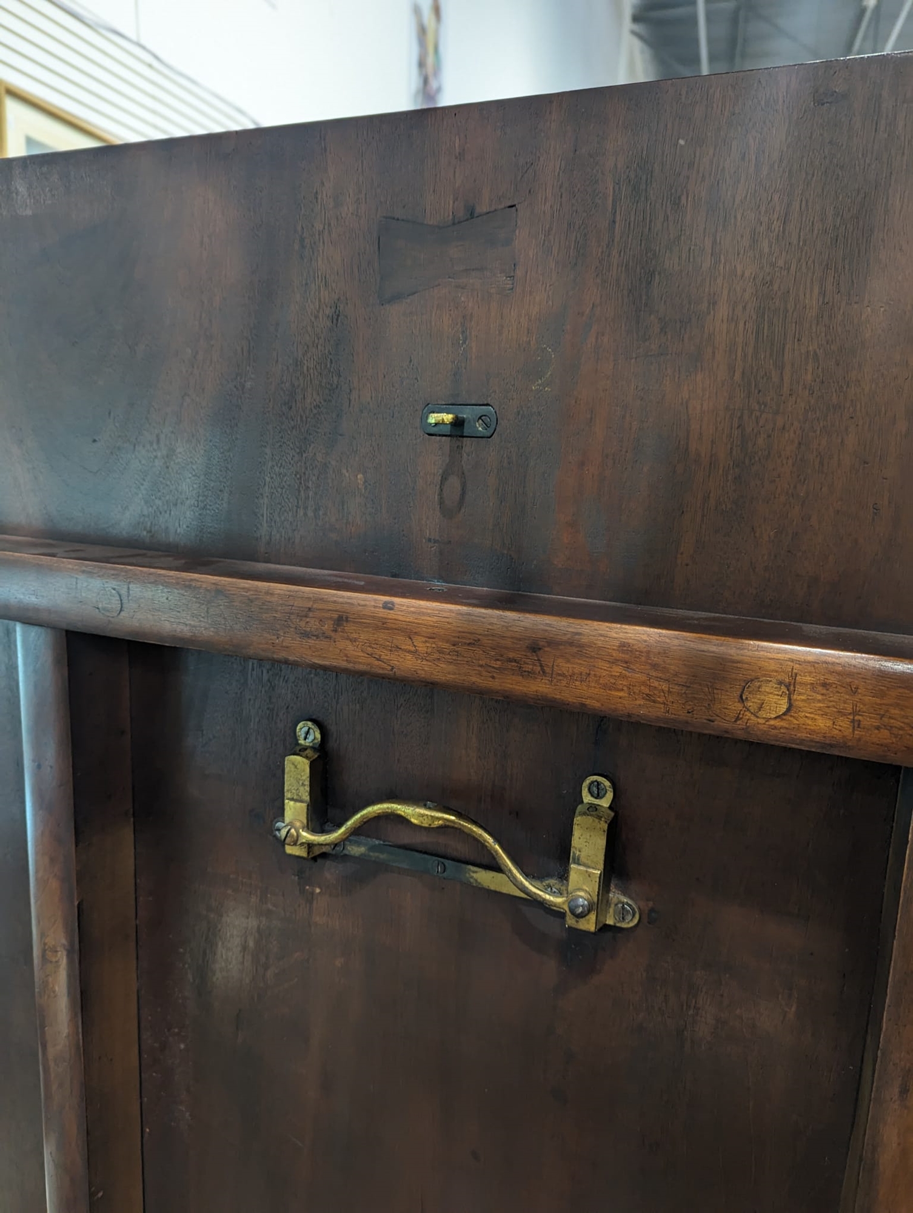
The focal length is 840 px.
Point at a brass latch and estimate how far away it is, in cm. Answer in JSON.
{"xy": [553, 891], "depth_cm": 36.3}
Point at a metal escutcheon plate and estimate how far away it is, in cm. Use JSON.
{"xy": [458, 420], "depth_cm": 35.9}
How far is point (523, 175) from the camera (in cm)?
33.7
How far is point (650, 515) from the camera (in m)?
0.340
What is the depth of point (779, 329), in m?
0.315
